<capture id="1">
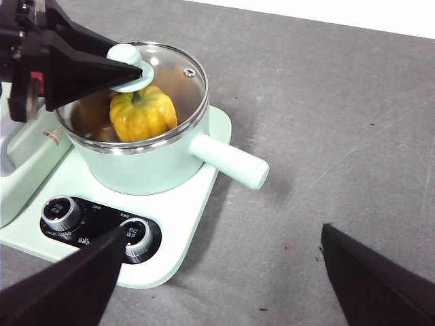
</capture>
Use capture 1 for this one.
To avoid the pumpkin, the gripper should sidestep right.
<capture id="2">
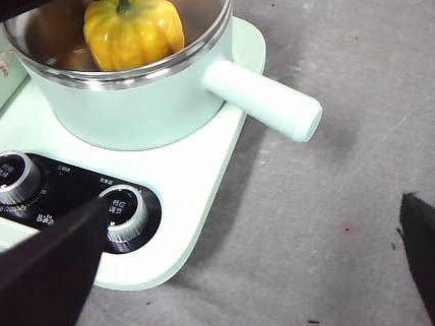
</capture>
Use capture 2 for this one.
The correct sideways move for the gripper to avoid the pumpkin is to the right.
